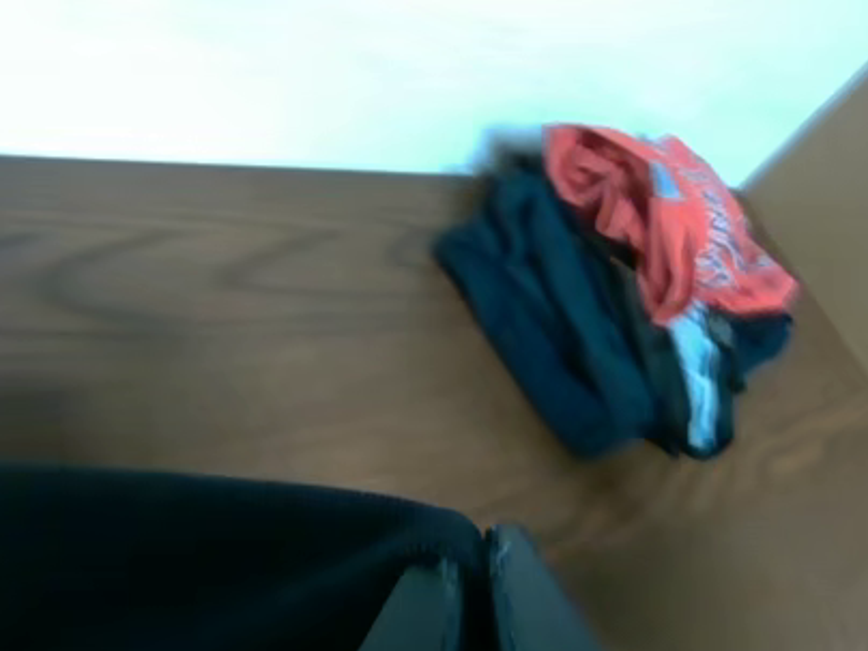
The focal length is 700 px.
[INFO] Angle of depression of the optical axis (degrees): 47
